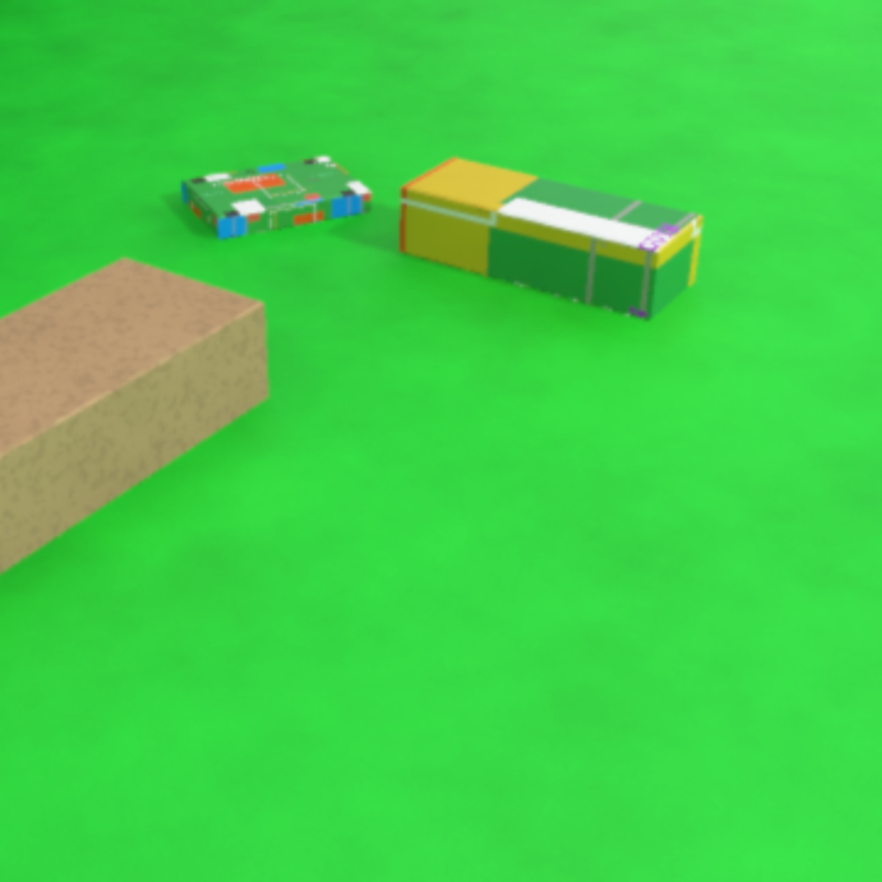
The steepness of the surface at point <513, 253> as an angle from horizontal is 90 degrees.
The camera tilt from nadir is 58 degrees.
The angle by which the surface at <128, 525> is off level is 0 degrees.
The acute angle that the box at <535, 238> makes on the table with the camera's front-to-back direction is 59 degrees.
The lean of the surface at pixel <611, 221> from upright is 90 degrees.
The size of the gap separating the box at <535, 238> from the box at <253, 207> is 3.2 cm.
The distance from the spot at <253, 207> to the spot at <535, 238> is 12.0 cm.
